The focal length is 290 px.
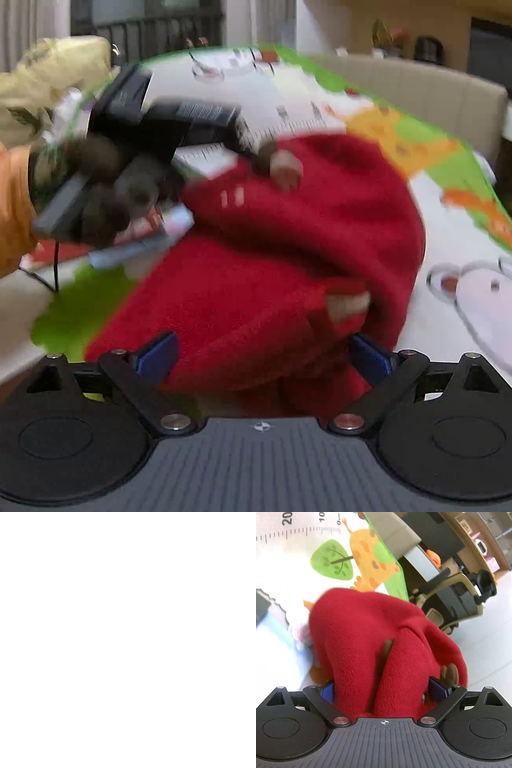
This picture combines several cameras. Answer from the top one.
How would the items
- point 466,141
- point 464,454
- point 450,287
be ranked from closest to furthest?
point 464,454 → point 450,287 → point 466,141

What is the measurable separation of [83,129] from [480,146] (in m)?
1.437

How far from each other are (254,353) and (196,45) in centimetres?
280.2

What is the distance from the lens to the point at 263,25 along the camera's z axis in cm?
209.0

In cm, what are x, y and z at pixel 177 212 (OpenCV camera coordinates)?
(-11.5, -6.5, 42.1)

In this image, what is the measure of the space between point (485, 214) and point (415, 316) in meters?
0.439

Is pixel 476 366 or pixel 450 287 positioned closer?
pixel 476 366

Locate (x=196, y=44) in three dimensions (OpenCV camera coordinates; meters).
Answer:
(-0.537, -1.892, 2.082)

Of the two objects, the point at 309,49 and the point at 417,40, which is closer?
the point at 417,40

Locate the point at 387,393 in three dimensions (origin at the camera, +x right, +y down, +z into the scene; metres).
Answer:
(0.034, 0.035, 0.064)

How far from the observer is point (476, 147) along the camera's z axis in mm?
954

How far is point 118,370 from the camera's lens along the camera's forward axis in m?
0.074

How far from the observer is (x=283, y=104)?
621mm

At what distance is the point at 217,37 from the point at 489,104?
2280mm

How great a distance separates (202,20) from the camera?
1963 mm

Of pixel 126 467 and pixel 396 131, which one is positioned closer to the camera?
pixel 126 467

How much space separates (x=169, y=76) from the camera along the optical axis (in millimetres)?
566

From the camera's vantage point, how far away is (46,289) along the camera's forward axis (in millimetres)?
289

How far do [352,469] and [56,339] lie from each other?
28.8cm

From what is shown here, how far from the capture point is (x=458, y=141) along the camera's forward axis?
23.95 inches

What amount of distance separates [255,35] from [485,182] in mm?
2500

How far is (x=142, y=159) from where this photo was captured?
0.210 m

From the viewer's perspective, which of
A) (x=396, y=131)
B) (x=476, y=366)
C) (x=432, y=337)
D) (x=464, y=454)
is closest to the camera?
(x=464, y=454)
